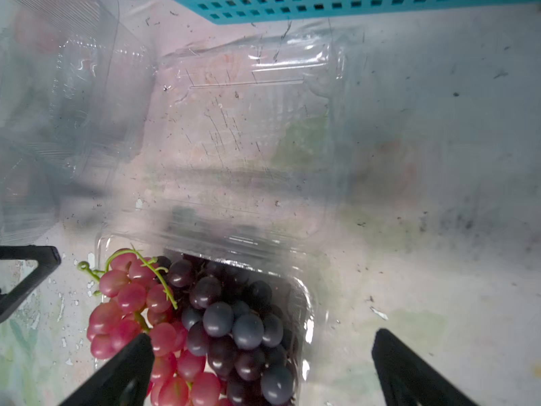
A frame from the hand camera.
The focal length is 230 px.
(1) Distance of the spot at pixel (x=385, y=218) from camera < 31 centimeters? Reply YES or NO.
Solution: YES
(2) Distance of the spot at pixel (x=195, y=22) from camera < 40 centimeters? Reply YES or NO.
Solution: YES
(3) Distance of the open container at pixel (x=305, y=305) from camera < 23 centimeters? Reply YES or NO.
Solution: YES
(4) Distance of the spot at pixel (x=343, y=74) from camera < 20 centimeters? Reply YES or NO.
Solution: YES
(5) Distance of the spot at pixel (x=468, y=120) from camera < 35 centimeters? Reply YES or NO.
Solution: YES
